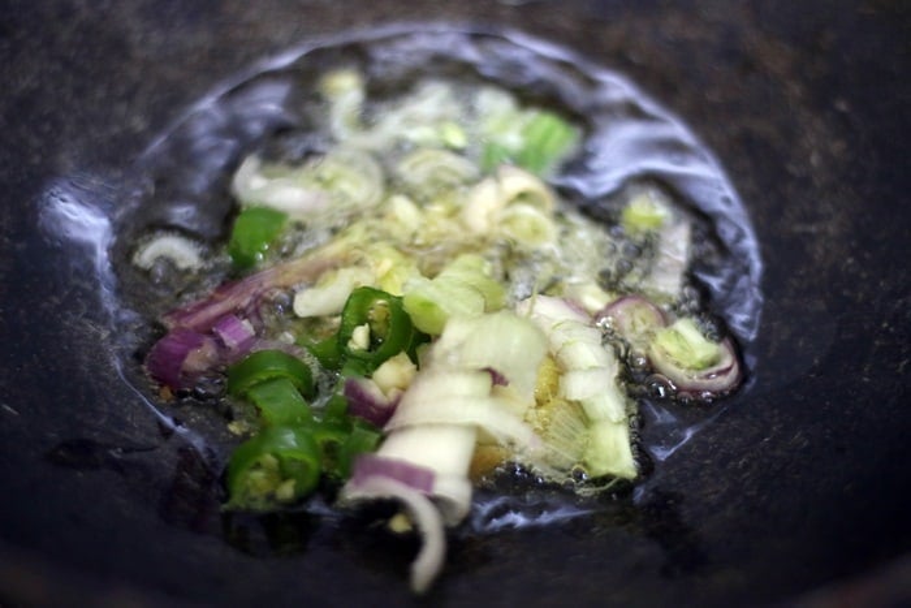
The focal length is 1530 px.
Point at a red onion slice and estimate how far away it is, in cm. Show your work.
Position in the image: (392, 471)
Edge pixels: (353, 466), (434, 479)
Size in pixels = √((434 - 353)² + (479 - 466)²) = 82 px
Physical size ≈ 1.3 cm
Depth = focal length · physical size / size in pixels = 1530 · 1.3 / 82 = 24.3 cm
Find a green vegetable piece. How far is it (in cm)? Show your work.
Position in the image: (273, 469)
Edge pixels: (227, 505), (315, 443)
Size in pixels = √((315 - 227)² + (505 - 443)²) = 108 px
Physical size ≈ 1.8 cm
Depth = focal length · physical size / size in pixels = 1530 · 1.8 / 108 = 25.5 cm
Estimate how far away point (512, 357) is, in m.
0.252
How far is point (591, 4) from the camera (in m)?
0.347
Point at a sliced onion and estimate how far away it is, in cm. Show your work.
Position in the image: (246, 293)
Edge pixels: (167, 326), (333, 257)
Size in pixels = √((333 - 167)² + (326 - 257)²) = 180 px
Physical size ≈ 3.3 cm
Depth = focal length · physical size / size in pixels = 1530 · 3.3 / 180 = 28.1 cm
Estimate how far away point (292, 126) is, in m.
0.326
